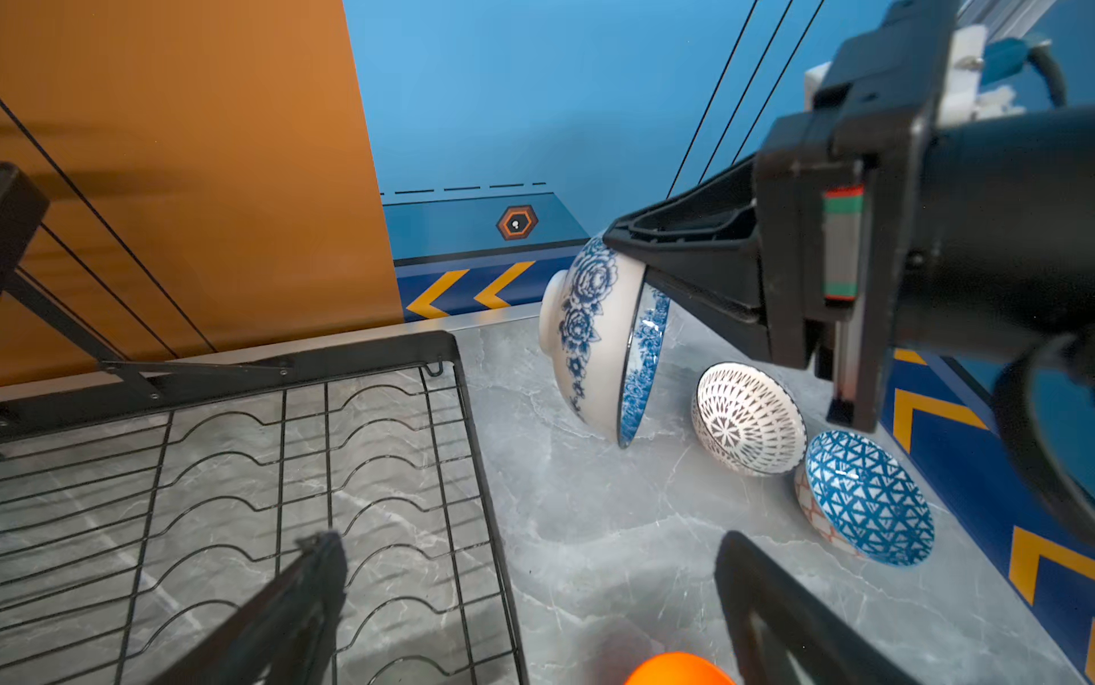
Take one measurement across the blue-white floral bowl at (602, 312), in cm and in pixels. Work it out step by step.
Real size ≈ 7.5 cm
Edges: (578, 417), (619, 254)
Apparent size = √((619 − 578)² + (417 − 254)²) = 168 px
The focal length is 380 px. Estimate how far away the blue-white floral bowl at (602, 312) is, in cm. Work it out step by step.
Distance = focal length × real size / apparent size = 380 × 7.5 / 168 = 17.0 cm
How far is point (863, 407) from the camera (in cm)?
11.8
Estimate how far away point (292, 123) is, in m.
0.285
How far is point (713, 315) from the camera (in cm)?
13.6
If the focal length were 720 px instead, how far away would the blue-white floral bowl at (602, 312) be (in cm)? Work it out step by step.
Distance = focal length × real size / apparent size = 720 × 7.5 / 168 = 32.1 cm
